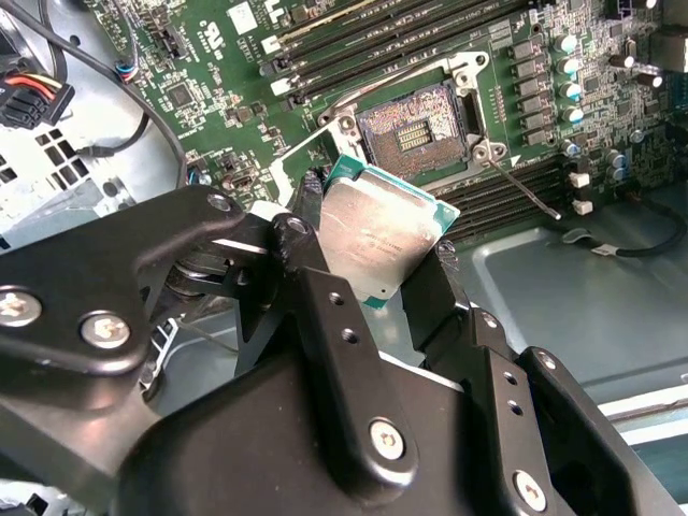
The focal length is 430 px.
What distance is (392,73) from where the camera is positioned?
9.46 inches

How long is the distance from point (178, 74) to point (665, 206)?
0.974 feet

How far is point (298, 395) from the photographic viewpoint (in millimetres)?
71

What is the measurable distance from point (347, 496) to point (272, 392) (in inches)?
0.76

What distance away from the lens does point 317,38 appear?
23.0 centimetres

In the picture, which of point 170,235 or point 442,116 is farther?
point 442,116

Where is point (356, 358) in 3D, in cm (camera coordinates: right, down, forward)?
(0.2, 1.8, 7.6)

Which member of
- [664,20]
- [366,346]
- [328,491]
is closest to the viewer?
[328,491]

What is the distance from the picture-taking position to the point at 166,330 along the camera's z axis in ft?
1.00

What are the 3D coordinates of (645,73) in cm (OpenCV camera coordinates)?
(17.1, -10.3, 23.8)

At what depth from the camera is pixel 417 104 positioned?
0.816ft

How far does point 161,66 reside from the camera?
0.788ft

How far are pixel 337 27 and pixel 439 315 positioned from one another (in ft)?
0.58

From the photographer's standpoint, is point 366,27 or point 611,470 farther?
point 366,27

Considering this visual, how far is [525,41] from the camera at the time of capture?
9.10 inches

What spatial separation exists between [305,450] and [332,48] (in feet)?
0.73

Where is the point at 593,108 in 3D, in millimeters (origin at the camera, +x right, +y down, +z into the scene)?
(150, -88, 251)

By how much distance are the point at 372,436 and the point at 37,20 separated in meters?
0.26

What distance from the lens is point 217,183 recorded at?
0.909 feet

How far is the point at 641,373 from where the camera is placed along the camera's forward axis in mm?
189

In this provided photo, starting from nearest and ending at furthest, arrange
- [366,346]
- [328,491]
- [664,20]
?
[328,491] < [366,346] < [664,20]

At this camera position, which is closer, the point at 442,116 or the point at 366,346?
the point at 366,346

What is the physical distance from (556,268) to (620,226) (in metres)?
0.05
